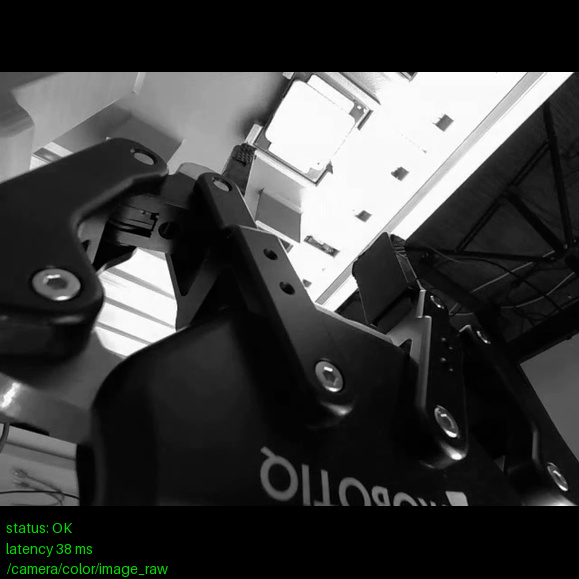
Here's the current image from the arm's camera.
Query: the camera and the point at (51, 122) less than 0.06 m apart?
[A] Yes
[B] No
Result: [B] No
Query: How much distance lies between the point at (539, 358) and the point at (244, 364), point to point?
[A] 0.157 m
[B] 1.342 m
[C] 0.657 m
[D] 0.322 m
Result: [B] 1.342 m
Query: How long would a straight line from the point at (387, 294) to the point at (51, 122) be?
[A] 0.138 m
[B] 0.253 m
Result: [A] 0.138 m
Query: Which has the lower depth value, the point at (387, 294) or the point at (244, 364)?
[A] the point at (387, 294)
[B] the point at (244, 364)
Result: [B] the point at (244, 364)
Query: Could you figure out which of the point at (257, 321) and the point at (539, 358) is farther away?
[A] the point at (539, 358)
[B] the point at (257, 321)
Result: [A] the point at (539, 358)
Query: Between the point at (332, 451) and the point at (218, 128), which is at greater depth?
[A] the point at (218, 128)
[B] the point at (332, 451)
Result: [A] the point at (218, 128)
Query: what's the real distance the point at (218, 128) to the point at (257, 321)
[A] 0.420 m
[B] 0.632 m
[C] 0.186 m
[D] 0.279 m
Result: [C] 0.186 m
